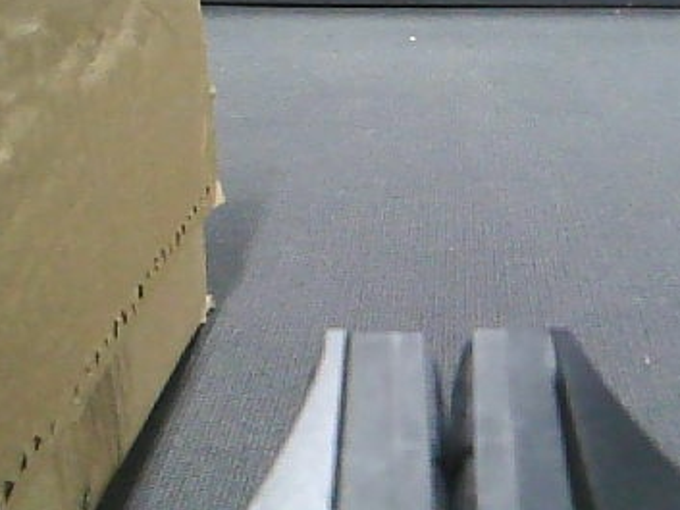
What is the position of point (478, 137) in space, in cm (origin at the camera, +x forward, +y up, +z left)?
(62.3, 7.7, -9.1)

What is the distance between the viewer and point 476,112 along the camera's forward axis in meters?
0.660

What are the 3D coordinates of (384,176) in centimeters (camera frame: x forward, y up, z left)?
(57.9, 4.8, -2.7)

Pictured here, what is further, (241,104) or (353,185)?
(241,104)

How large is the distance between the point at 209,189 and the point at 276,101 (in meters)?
0.230

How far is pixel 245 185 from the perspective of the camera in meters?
0.590

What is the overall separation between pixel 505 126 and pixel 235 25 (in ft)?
1.942

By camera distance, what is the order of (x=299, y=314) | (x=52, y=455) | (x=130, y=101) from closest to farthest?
(x=52, y=455) < (x=130, y=101) < (x=299, y=314)

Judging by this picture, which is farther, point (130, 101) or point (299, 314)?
point (299, 314)

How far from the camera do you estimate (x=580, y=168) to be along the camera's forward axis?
0.568 m

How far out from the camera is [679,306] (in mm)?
426

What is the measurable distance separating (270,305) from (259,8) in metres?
0.885

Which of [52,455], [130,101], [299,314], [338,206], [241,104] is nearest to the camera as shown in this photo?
[52,455]

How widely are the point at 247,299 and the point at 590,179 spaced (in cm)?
22.3

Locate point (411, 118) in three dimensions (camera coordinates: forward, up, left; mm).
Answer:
(660, 95, -49)

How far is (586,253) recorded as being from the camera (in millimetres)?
475

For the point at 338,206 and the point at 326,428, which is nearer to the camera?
the point at 326,428

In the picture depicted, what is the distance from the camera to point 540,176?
22.19 inches

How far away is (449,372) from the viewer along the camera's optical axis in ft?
2.212

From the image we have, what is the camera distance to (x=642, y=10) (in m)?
0.895

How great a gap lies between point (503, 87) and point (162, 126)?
390 millimetres

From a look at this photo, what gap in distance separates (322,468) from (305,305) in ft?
1.157

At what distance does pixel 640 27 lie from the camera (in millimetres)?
821
